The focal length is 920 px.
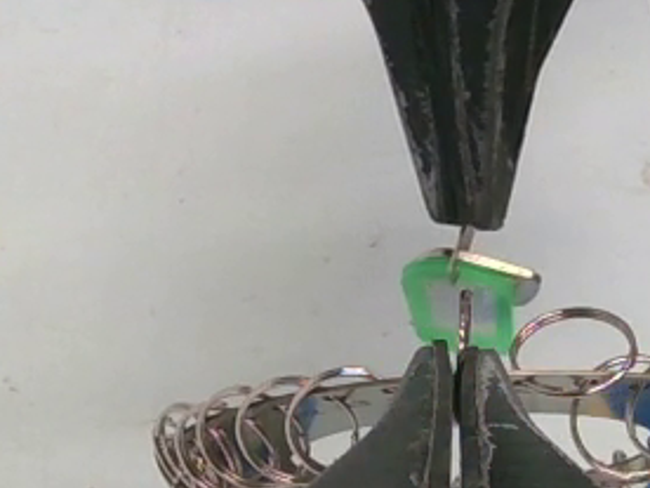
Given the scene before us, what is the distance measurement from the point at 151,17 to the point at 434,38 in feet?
1.160

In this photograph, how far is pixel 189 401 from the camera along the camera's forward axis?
1.222 ft

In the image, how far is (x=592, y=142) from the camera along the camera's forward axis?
39.0 centimetres

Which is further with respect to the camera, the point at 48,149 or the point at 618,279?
the point at 48,149

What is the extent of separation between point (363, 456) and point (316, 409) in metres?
0.077

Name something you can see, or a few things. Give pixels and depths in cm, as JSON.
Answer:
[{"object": "green key", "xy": [460, 302], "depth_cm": 17.0}]

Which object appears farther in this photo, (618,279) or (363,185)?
(363,185)

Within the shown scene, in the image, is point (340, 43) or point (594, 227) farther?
point (340, 43)

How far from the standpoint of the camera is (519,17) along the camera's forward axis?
5.63 inches

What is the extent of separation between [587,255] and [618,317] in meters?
0.030

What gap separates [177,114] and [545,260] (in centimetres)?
18.2

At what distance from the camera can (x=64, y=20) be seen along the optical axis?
474mm

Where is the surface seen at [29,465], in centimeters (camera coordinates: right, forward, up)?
(-11.3, 37.6, -8.6)

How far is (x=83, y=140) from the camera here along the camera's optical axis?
44.0cm

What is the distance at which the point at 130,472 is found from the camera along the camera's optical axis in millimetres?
366

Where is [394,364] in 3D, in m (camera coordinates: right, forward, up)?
(0.028, 0.363, -0.047)

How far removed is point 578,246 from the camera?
37.0 centimetres

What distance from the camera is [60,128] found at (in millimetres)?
446
